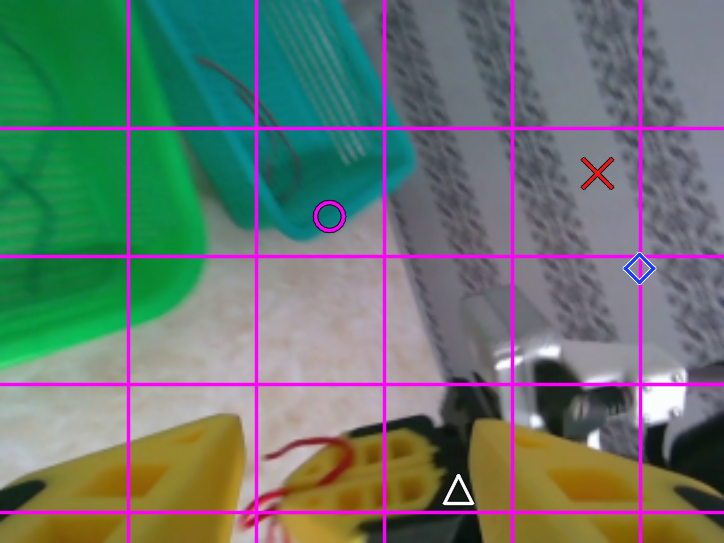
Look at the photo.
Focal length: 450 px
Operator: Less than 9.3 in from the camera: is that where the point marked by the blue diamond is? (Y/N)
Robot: N
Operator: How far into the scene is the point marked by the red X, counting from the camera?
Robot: The point marked by the red X sits about 21.8 in away.
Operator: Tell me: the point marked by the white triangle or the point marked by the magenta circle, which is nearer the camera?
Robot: Pretty sure it's the point marked by the white triangle.
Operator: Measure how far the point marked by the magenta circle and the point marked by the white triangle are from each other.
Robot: I'd say 12.7 in.
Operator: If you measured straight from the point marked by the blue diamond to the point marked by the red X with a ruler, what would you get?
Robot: I'd say 5.1 in.
